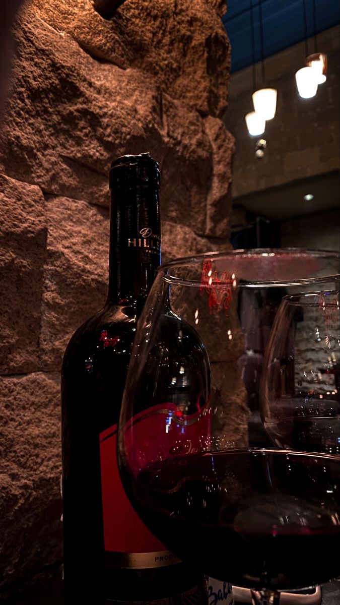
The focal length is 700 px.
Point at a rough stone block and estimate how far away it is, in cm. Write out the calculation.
Pixel: (71, 272)
Edges: (56, 369), (83, 202)
Size in the image = sqrt((83 - 56)**2 + (369 - 202)**2) = 169 px
Physical size ~ 11.6 cm
Distance from the camera = focal length * physical size / size in the image = 700 * 11.6 / 169 = 48.0 cm
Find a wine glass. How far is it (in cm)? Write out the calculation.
Pixel: (304, 375)
Edges: (299, 447), (309, 293)
Size in the image = sqrt((309 - 299)**2 + (447 - 293)**2) = 154 px
Physical size ~ 7.0 cm
Distance from the camera = focal length * physical size / size in the image = 700 * 7.0 / 154 = 31.8 cm
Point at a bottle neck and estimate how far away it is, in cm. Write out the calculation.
Pixel: (133, 242)
Edges: (129, 303), (137, 181)
Size in the image = sqrt((137 - 129)**2 + (303 - 181)**2) = 122 px
Physical size ~ 6.7 cm
Distance from the camera = focal length * physical size / size in the image = 700 * 6.7 / 122 = 38.4 cm
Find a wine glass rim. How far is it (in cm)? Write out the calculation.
Pixel: (247, 253)
Edges: (158, 269), (339, 258)
Size in the image = sqrt((339 - 158)**2 + (269 - 258)**2) = 181 px
Physical size ~ 7.5 cm
Distance from the camera = focal length * physical size / size in the image = 700 * 7.5 / 181 = 29.0 cm
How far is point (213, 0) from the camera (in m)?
0.640
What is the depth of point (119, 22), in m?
0.533
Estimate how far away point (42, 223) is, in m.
0.460
